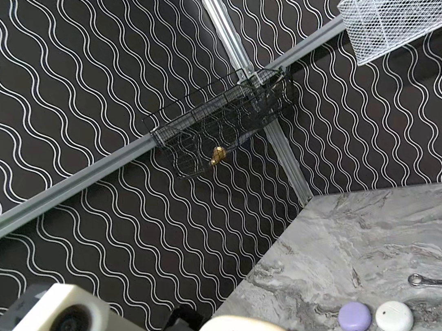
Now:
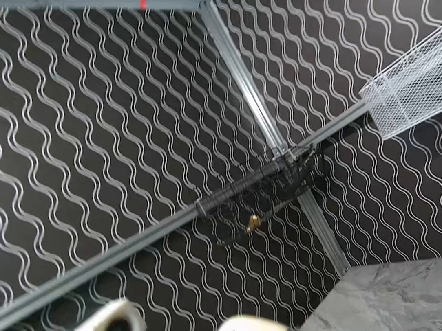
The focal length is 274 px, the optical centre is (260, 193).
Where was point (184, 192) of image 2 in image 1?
[138, 119]
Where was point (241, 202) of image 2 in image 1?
[204, 131]
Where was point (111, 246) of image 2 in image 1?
[56, 181]
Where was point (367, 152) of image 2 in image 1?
[339, 79]
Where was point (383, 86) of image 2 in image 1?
[365, 0]
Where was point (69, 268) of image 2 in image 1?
[7, 206]
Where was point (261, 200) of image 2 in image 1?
[225, 130]
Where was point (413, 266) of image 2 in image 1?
[371, 195]
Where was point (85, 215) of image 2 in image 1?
[17, 145]
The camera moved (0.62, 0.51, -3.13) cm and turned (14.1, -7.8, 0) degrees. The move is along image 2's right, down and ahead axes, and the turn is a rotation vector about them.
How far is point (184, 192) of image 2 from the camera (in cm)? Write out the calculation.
Match in image 1: (138, 119)
Lens distortion: small
With the camera's turn undone = (138, 119) rotated by (-14.1, 7.8, 0) degrees = (184, 190)
Parallax in y = 190 - 192 = -2 px, too small to triangulate
Depth: about 70.8 cm
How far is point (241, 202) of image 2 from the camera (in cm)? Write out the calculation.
Match in image 1: (204, 131)
Lens distortion: small
With the camera's turn undone = (204, 131) rotated by (-14.1, 7.8, 0) degrees = (243, 200)
Parallax in x = 243 - 241 = 2 px, too small to triangulate
Depth: about 79.4 cm
